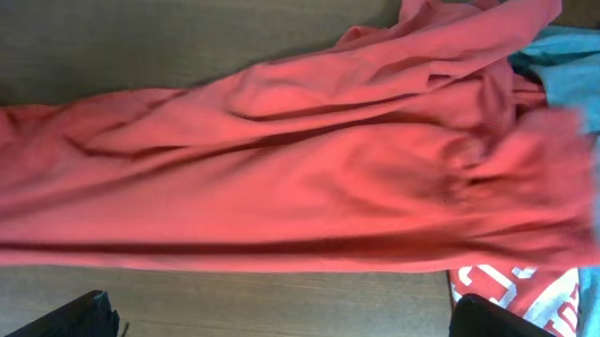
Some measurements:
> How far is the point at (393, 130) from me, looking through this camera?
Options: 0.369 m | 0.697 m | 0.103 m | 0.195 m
0.369 m
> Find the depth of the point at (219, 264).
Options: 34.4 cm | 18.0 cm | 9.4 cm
34.4 cm
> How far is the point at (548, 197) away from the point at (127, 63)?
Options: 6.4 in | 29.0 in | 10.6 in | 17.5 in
17.5 in
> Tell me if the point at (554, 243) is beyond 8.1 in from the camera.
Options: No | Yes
Yes
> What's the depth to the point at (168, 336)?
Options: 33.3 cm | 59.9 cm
33.3 cm
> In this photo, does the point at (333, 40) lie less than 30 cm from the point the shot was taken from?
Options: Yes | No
No
